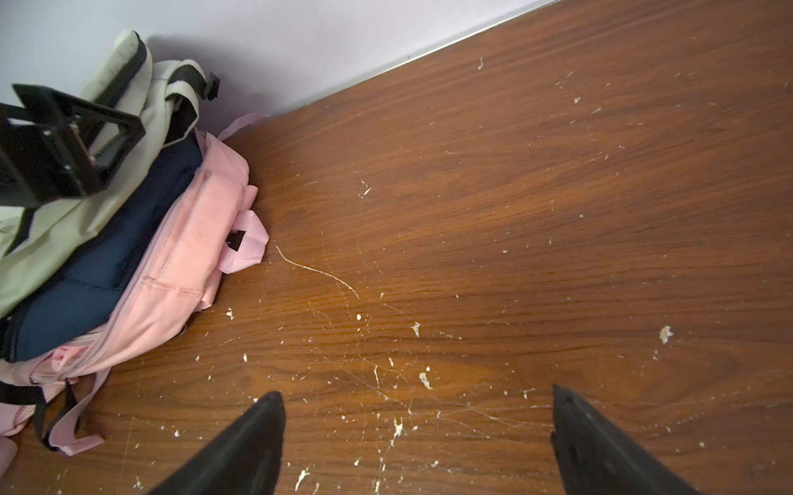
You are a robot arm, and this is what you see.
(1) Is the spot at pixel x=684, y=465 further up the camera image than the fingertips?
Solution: No.
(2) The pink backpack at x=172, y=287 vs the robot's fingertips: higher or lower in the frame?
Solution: In the frame, the pink backpack at x=172, y=287 appears higher than the robot's fingertips.
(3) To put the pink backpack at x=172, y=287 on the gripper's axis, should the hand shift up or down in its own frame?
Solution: The gripper should go down.
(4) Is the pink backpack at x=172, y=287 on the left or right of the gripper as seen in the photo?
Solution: I'm going with left.
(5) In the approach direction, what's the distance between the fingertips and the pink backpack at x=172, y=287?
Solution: 0.199 meters along the approach axis.
